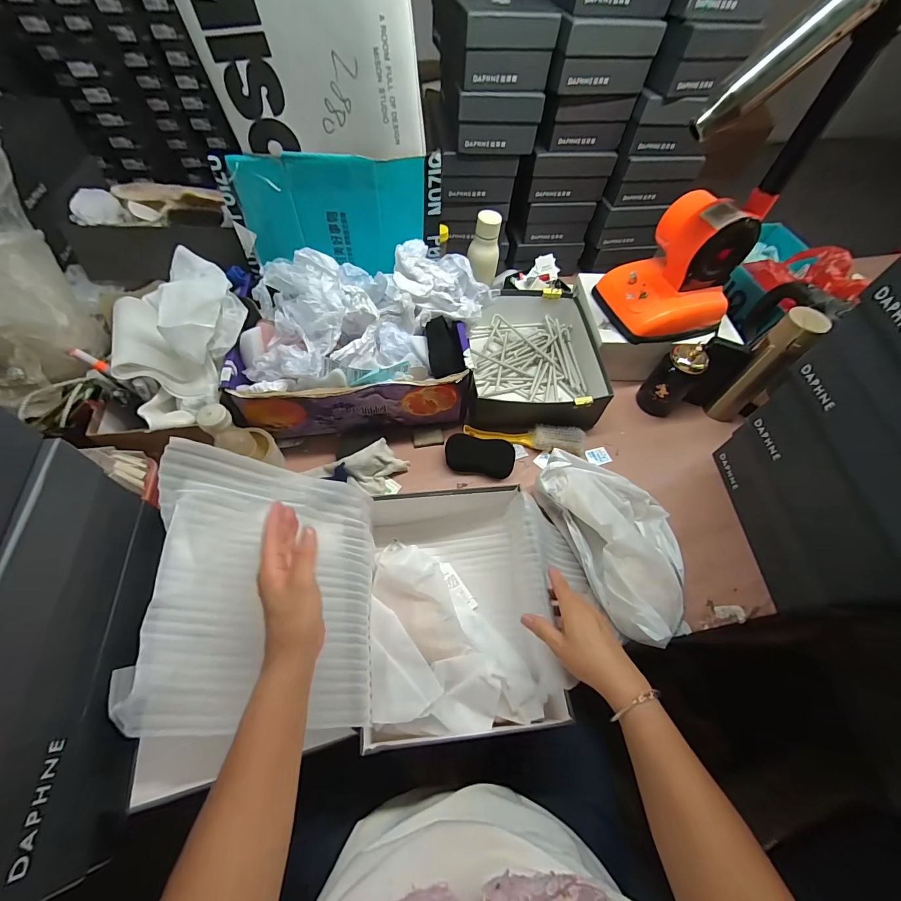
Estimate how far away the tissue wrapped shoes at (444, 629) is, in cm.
51.4
